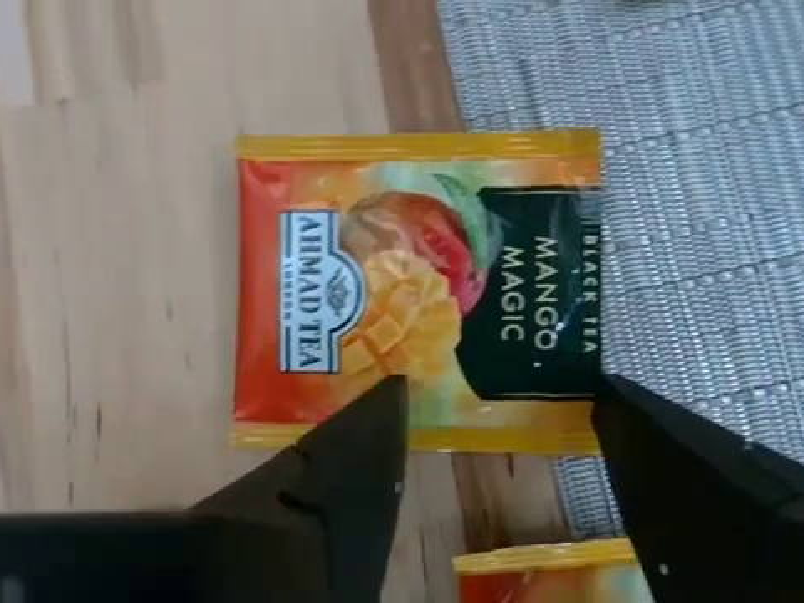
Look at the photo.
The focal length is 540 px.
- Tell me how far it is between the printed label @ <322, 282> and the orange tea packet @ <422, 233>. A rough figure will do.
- About 2 centimeters, straight-line.
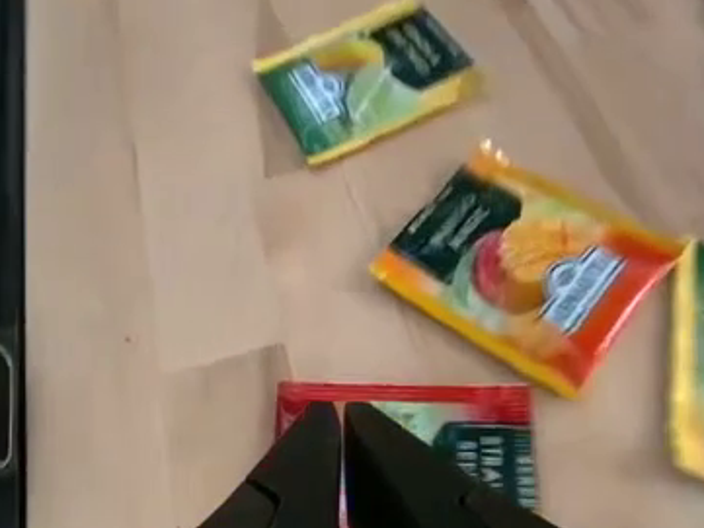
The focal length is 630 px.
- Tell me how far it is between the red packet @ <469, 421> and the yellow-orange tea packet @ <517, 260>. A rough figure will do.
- About 6 centimeters, straight-line.
